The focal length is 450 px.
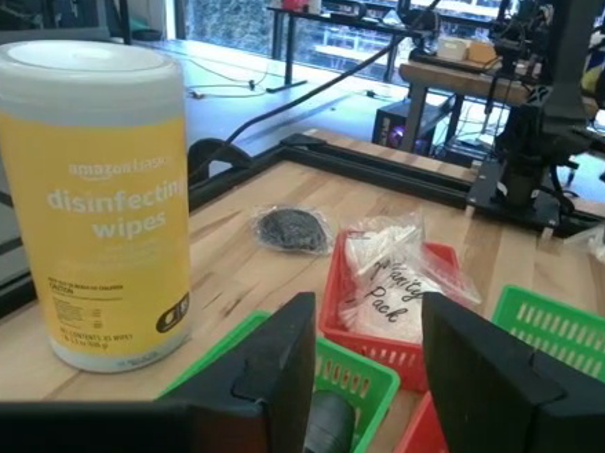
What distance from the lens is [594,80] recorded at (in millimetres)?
1689

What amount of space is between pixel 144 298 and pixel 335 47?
484.6cm

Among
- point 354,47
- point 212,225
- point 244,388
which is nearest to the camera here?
point 244,388

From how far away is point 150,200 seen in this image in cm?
28.2

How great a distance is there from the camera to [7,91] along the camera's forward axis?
23.4 centimetres

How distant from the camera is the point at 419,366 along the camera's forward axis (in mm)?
325

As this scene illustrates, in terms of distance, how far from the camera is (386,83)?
4.88 meters

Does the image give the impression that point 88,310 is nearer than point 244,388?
No

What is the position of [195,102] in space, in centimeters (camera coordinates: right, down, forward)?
(-93.1, -108.2, 398.8)

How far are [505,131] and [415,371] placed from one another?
42.6 centimetres

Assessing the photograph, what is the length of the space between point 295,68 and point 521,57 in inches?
139.75

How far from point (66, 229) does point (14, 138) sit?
2.15 inches

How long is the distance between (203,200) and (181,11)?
5416 millimetres

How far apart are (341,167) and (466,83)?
1293 millimetres

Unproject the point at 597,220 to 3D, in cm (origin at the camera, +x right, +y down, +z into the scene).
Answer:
(42.6, -0.8, 61.2)

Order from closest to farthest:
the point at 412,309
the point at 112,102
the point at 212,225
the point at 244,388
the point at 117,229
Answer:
the point at 244,388
the point at 112,102
the point at 117,229
the point at 412,309
the point at 212,225

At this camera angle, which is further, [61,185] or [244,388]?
[61,185]

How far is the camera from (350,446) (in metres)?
0.26

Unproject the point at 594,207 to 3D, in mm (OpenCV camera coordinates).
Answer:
(463, -31, 672)

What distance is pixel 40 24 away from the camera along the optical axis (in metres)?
3.69

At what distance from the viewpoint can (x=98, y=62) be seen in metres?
0.26

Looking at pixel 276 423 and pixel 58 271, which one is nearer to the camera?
pixel 276 423

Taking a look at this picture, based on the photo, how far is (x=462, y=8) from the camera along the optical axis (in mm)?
3508
